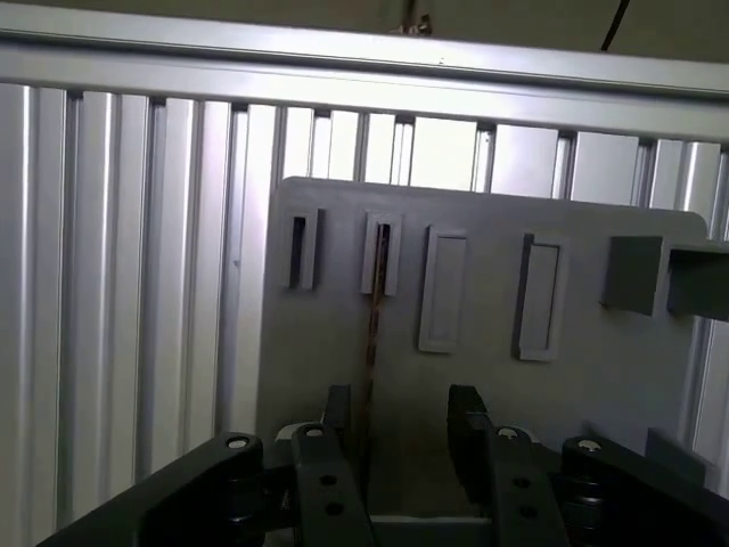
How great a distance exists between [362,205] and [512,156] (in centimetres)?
7.6

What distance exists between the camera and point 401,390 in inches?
8.58

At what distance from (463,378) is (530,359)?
0.107 feet

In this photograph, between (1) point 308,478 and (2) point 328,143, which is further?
(2) point 328,143

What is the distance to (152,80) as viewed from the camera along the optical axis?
0.700 feet

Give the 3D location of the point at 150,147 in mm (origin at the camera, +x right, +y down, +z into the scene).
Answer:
(-104, -64, 218)

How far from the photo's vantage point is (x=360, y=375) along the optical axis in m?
0.217

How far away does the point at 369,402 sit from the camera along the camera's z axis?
0.714 ft

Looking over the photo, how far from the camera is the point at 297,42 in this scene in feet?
0.692

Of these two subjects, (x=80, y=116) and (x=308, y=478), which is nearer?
(x=308, y=478)

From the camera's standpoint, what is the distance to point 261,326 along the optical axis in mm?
222

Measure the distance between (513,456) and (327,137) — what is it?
167 mm

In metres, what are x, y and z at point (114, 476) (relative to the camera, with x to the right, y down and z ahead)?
(-0.129, 0.102, 0.230)

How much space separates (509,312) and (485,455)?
122mm

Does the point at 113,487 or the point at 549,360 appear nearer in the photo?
the point at 549,360

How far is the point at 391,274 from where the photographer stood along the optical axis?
0.643 ft

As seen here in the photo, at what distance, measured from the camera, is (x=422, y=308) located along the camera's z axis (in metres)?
0.208

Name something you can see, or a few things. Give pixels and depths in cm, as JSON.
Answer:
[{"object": "grey plastic tray", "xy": [638, 375], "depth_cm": 21.7}, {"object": "RAM stick", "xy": [371, 332], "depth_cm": 21.3}]
